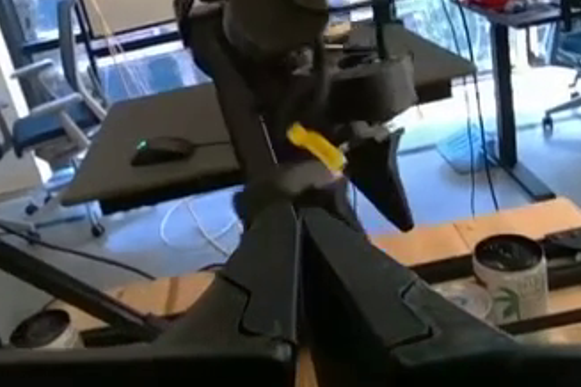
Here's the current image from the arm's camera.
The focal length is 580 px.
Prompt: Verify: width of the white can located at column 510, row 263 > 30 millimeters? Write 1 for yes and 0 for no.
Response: 1

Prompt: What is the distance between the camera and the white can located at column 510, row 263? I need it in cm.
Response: I'd say 47.2 centimeters.

